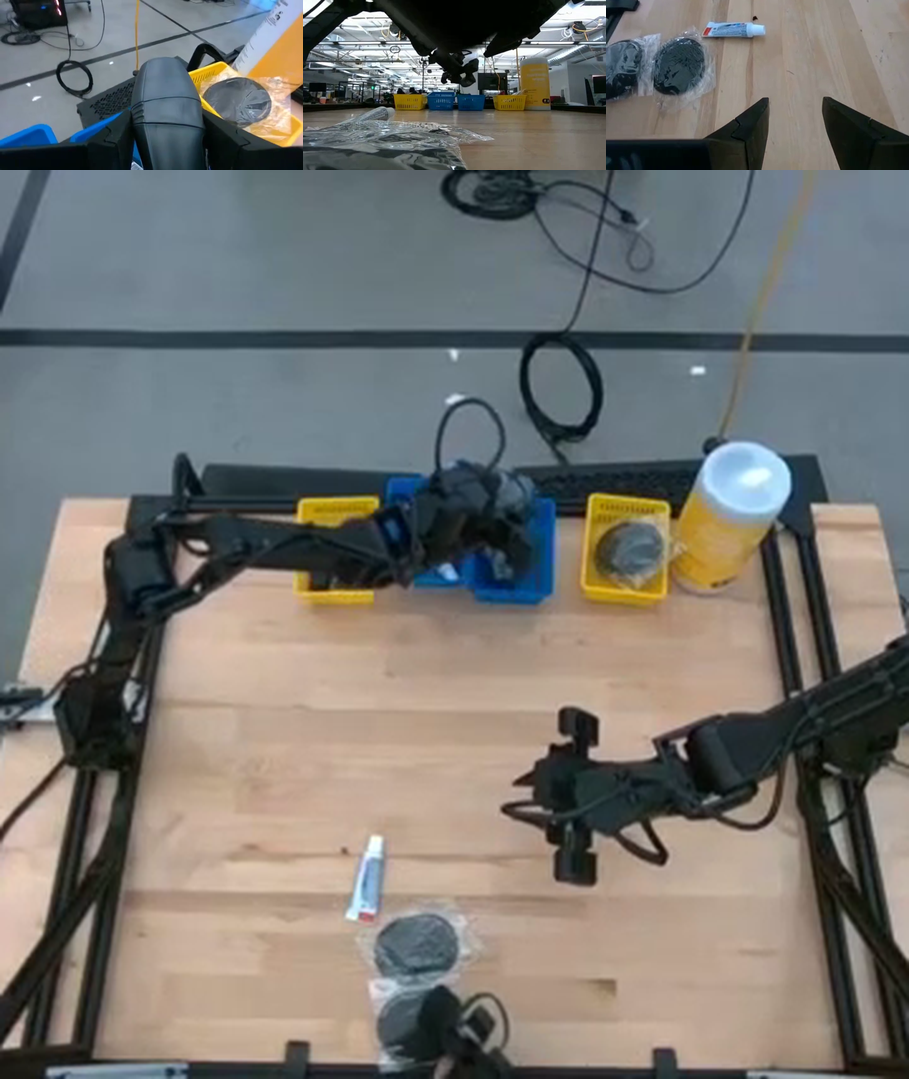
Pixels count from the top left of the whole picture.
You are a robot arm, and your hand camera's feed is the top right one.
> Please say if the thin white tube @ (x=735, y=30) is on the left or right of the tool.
left
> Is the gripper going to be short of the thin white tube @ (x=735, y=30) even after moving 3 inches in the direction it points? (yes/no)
yes
